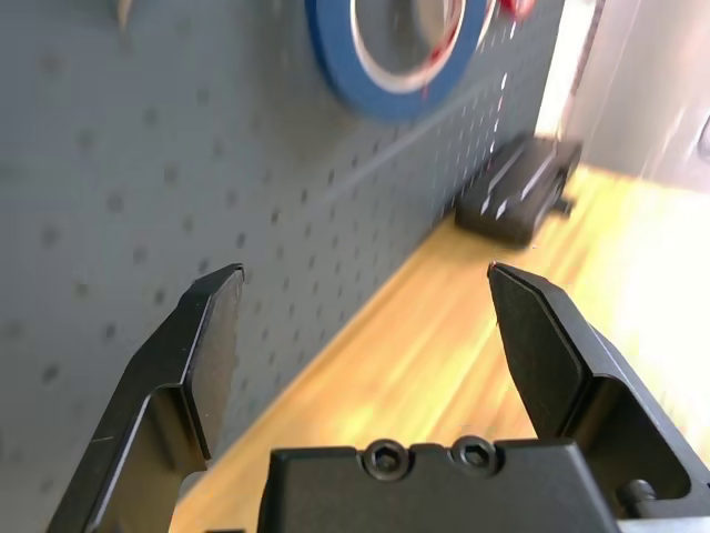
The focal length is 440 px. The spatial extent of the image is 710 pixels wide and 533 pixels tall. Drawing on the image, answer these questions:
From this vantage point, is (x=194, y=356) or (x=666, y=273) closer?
(x=194, y=356)

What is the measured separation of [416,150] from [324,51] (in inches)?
7.08

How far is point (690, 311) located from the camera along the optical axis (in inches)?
14.37

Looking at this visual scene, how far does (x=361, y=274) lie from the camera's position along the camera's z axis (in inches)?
13.54

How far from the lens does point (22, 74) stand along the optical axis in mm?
122

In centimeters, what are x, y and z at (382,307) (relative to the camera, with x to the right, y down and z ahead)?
(2.6, 3.2, 36.9)

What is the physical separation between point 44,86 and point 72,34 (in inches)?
0.69

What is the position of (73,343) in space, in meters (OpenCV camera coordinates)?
(-0.105, 0.028, 0.163)

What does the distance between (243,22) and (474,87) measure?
0.946 feet

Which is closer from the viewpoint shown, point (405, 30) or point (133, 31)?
point (133, 31)

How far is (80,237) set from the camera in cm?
15.1

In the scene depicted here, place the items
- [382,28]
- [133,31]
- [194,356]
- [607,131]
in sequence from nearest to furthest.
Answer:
[194,356] < [133,31] < [382,28] < [607,131]

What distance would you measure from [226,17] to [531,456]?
7.08 inches

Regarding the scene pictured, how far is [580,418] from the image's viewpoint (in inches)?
3.46

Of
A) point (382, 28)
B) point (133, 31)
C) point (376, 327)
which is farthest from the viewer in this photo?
point (376, 327)

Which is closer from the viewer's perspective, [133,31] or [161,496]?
[161,496]

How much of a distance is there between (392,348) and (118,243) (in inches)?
8.75

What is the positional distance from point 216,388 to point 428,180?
1.065 feet

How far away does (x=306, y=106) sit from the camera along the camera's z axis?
0.22 metres

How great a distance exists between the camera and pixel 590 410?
8.6 cm

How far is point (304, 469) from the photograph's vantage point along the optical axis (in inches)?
2.43

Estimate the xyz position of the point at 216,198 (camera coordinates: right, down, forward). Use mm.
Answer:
(-61, -32, 196)

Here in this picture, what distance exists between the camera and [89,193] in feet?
0.49
